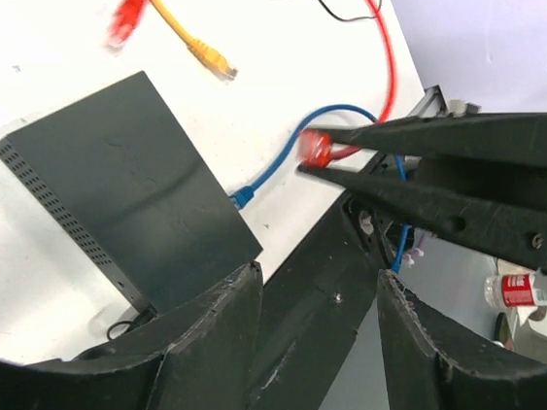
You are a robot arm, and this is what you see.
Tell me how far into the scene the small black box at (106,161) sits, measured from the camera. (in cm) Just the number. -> 25.4
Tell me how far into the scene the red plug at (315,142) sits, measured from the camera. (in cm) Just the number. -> 19.4
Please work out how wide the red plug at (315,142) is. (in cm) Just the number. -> 1.5
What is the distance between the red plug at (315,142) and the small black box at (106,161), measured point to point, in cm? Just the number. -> 14.2
